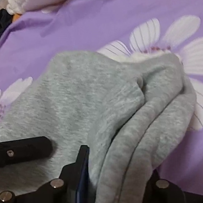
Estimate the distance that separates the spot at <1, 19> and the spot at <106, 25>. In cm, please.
Just about 51.1 cm.
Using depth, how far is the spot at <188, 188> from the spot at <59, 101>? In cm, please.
Just about 13.9 cm.
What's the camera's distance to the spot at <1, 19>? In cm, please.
56.2 cm, roughly.
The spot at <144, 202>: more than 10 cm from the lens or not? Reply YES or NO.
NO
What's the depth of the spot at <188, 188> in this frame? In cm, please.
Roughly 11.6 cm.
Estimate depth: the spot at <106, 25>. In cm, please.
About 33.7 cm.
